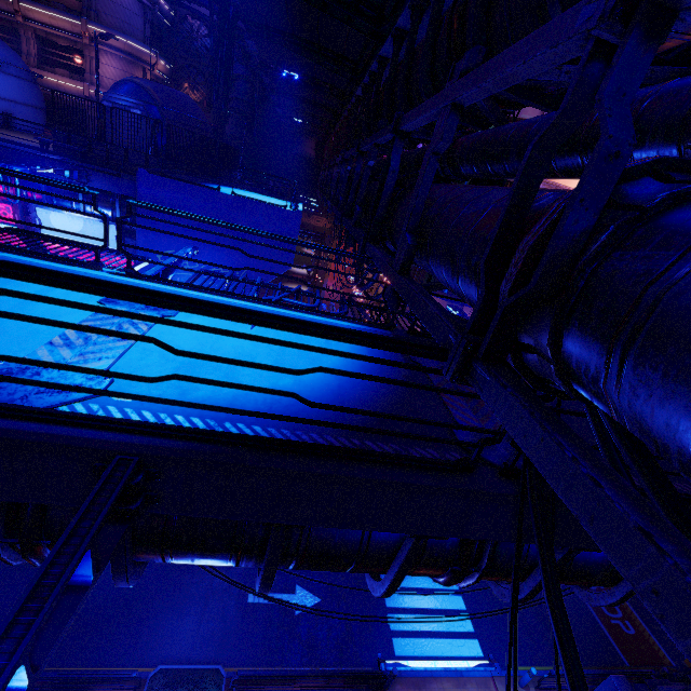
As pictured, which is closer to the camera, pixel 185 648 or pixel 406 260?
pixel 406 260

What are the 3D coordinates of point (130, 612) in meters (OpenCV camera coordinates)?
(-7.67, 9.51, 12.30)

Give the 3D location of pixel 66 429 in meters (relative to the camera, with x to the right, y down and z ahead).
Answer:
(-2.23, 0.67, 2.76)

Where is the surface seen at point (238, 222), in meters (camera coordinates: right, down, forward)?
(-5.10, -5.82, 16.41)

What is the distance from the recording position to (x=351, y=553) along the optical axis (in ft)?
13.2

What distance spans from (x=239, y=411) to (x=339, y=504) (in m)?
1.27

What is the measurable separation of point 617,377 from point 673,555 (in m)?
0.88

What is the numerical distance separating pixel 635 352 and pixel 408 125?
5.36 meters

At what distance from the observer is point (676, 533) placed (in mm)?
1271

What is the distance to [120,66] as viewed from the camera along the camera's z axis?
105ft

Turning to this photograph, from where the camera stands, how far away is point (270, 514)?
10.4ft

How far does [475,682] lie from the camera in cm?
1286

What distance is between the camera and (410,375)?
18.3 feet

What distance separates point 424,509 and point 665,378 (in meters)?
2.41

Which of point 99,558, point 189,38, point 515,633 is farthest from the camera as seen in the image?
point 189,38

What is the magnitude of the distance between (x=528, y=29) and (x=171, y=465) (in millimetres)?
5352

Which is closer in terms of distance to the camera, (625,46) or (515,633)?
(625,46)

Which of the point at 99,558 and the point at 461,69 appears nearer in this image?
the point at 99,558

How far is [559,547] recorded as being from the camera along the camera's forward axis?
4.19 meters

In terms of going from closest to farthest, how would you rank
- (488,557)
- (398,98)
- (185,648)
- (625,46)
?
(625,46) → (488,557) → (398,98) → (185,648)

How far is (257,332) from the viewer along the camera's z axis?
5586 millimetres

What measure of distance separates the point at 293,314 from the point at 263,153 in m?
41.6

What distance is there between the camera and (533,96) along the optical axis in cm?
431
